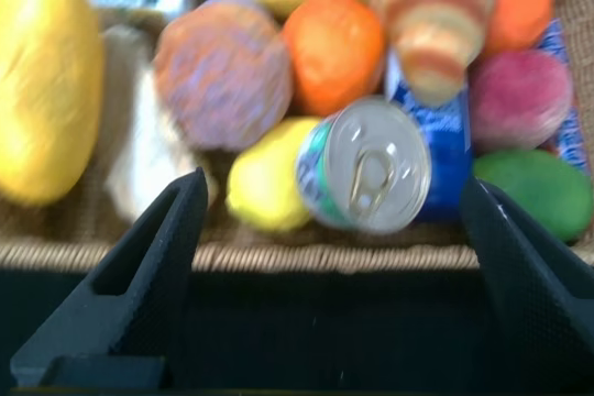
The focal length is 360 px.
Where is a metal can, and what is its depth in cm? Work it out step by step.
Pixel: (364, 161)
Edge pixels: (333, 115), (397, 230)
Span in the image = √((397 - 333)² + (230 - 115)²) = 132 px
Real span ≈ 6.0 cm
Depth = focal length × real span / span in the image = 360 × 6.0 / 132 = 16.4 cm
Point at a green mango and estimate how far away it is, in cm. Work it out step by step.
Pixel: (545, 185)
Edge pixels: (500, 152), (591, 221)
Span in the image = √((591 - 500)² + (221 - 152)²) = 114 px
Real span ≈ 6.6 cm
Depth = focal length × real span / span in the image = 360 × 6.6 / 114 = 20.8 cm
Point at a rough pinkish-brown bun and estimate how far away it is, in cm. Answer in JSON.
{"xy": [222, 58], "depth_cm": 16.5}
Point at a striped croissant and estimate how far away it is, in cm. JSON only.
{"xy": [437, 28], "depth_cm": 17.9}
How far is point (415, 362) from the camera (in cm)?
24.1
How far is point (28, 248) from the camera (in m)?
0.175
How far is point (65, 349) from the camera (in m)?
0.066
